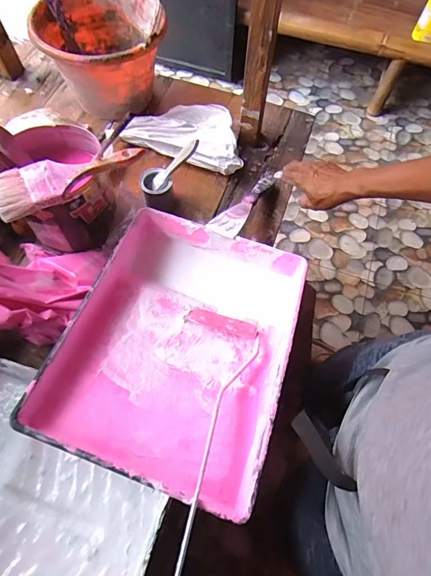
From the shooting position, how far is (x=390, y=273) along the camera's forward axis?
1493 mm

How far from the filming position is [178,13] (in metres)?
1.69

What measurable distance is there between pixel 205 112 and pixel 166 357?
50.3cm

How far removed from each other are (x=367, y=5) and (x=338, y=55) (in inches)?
11.65

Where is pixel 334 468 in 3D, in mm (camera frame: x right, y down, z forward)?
(120, 183, 377)

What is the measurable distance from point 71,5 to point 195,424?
2.674ft

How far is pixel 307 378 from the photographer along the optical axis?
1264 millimetres

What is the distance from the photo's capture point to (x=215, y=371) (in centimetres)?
50.6

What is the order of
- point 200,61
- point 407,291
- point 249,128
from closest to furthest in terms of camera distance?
point 249,128
point 407,291
point 200,61

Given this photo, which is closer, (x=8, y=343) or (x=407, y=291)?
(x=8, y=343)

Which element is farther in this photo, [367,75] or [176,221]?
[367,75]

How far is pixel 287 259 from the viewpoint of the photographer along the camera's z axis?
0.56 m

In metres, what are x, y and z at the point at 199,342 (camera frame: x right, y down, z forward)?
(-0.022, 0.077, 0.527)

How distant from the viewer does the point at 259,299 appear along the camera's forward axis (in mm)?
592

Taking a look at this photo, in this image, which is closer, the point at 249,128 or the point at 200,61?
the point at 249,128

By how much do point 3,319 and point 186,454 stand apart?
30.0 cm

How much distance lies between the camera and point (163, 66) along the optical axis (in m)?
1.95

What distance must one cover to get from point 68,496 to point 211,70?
2.00 m

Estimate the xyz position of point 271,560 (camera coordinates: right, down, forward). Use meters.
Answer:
(0.157, 0.757, 1.048)

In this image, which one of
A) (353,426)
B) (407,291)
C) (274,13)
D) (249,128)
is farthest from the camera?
(407,291)

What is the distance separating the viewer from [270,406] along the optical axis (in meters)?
0.46

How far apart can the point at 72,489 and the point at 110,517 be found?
0.06 meters

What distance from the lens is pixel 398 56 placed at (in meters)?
1.58
